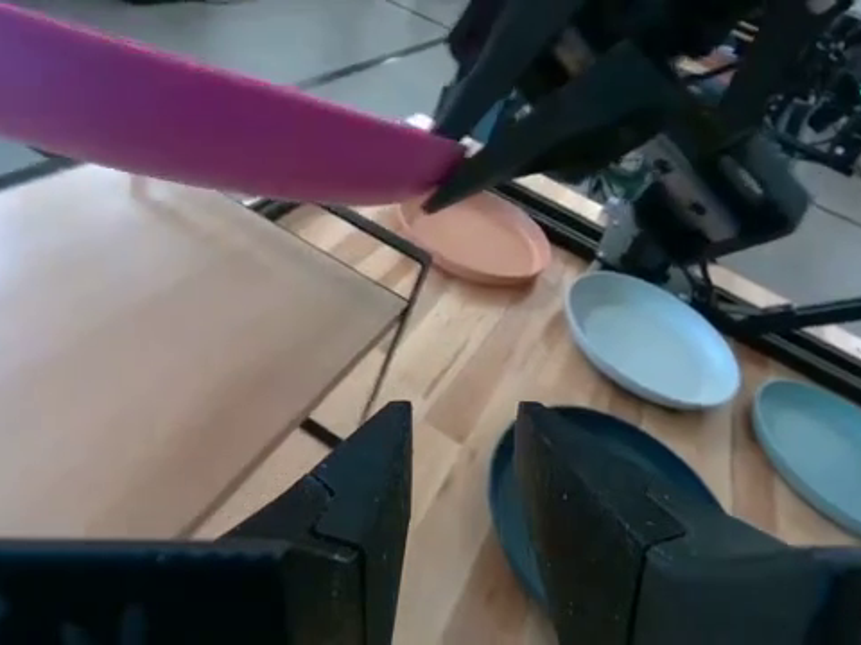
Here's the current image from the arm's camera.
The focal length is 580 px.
does the gripper need to shift left to line up with the pink plate near <69, 90>
Reply YES or NO.
=> YES
Is moving up or moving down in the wrist cam view what aims the gripper at the pink plate near <69, 90>?
=> up
